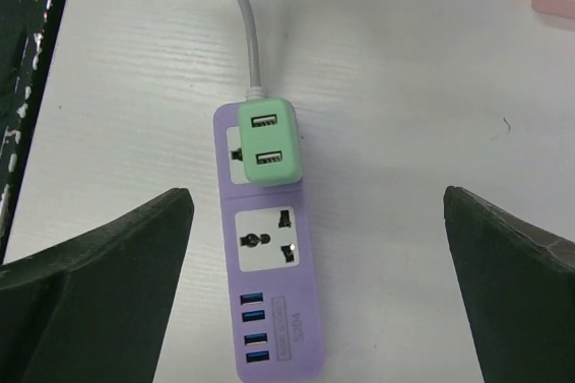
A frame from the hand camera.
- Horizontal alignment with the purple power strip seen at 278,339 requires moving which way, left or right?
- Left, that's it.
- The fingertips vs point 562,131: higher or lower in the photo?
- In the photo, the fingertips appear lower than point 562,131.
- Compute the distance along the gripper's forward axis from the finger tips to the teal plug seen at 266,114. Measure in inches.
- About 2.5 inches along the axis.
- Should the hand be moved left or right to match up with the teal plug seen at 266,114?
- Easy: left.
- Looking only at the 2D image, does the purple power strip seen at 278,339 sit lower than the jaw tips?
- Yes.
